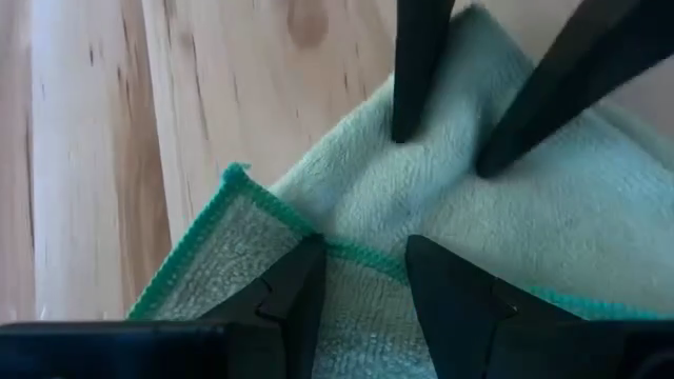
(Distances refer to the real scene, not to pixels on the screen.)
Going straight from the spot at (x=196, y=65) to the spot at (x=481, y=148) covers 0.11 metres.
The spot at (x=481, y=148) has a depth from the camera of 0.12 metres.
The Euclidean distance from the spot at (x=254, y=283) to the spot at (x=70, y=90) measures 0.12 metres.
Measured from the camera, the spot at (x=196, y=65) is 0.13 metres away.
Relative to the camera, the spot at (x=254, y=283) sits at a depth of 0.07 metres.
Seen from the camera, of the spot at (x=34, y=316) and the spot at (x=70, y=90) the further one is the spot at (x=70, y=90).
